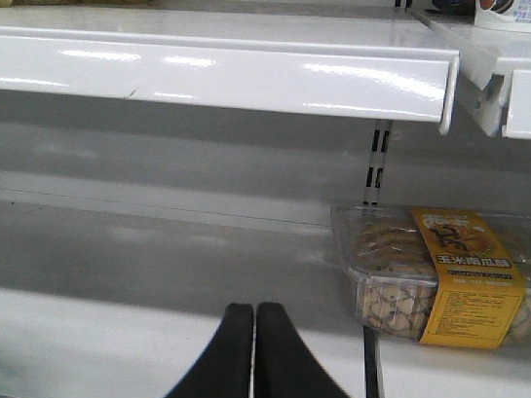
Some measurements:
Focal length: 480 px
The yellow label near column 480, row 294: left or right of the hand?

right

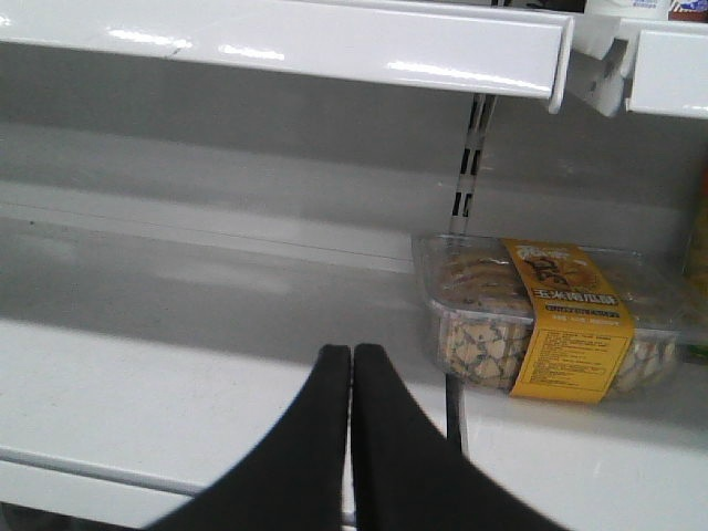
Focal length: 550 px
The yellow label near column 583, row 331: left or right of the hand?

right

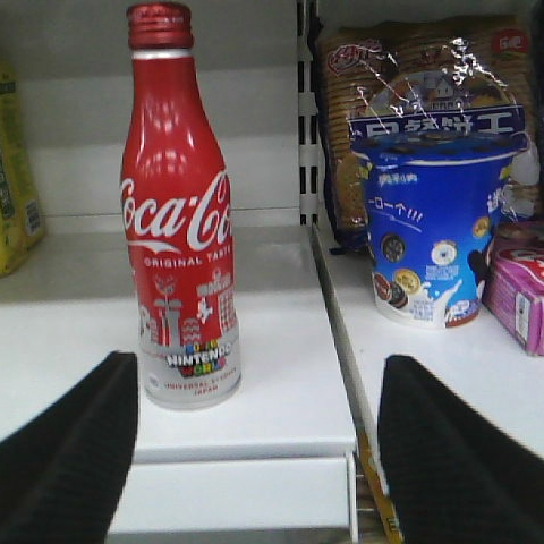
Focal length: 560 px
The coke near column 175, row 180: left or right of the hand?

left

